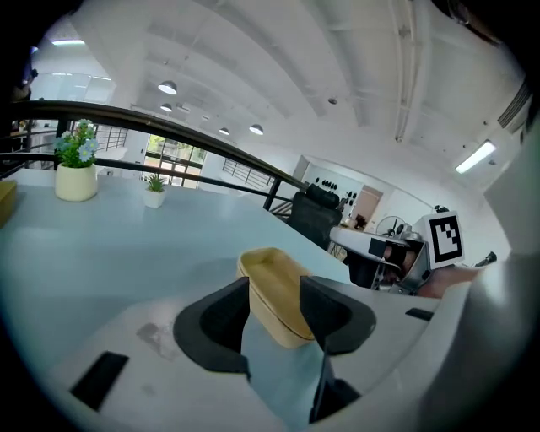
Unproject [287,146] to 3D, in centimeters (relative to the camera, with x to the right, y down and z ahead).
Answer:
(59.4, -271.4, 462.6)

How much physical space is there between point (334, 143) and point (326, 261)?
14.358ft

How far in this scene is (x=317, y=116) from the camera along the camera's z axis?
12.115 ft

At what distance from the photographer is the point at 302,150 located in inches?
167.57

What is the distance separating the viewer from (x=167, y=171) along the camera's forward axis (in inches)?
20.70

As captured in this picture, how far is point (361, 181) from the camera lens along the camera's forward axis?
4641 millimetres

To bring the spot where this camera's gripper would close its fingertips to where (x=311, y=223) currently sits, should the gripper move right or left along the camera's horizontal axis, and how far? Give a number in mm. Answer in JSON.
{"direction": "right", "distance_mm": 359}

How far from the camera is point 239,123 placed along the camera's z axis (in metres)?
5.59

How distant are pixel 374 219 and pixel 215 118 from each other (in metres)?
8.08

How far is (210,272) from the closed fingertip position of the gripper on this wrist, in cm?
15.5

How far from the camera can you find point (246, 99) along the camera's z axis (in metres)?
3.79

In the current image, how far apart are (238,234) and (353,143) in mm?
4409

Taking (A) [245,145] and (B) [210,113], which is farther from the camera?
(A) [245,145]

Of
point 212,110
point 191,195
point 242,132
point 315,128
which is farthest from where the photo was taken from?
point 242,132

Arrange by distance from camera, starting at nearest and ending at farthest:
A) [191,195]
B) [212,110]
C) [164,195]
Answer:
[164,195]
[191,195]
[212,110]

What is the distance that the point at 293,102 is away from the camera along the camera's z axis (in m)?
3.48

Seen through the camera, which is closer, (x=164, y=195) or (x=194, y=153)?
(x=164, y=195)

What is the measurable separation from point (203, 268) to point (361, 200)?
6275mm

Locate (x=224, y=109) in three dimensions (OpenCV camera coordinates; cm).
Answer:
(-213.8, -474.3, 451.9)

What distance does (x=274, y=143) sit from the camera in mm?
4962

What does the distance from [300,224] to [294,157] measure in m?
4.54

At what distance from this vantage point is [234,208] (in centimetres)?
54.8

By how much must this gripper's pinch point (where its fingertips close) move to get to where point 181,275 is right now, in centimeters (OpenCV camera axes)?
(-15.1, 4.2, 5.7)

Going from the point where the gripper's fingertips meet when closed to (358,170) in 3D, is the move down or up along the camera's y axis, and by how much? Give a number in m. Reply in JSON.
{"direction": "up", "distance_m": 1.334}

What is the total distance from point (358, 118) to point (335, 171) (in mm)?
2701

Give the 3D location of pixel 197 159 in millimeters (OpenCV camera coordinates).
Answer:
(-4454, -3403, 6684)

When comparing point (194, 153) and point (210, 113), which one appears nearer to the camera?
point (210, 113)
